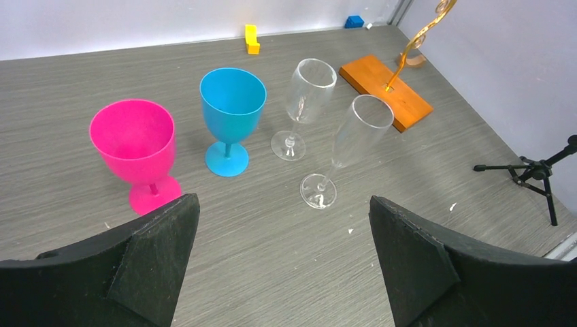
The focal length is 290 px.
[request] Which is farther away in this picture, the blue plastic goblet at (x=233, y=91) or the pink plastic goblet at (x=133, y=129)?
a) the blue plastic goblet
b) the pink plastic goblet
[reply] a) the blue plastic goblet
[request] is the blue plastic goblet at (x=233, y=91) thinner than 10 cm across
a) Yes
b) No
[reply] a) Yes
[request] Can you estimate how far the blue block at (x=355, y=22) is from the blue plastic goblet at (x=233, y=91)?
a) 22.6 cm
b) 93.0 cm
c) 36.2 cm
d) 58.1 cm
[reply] d) 58.1 cm
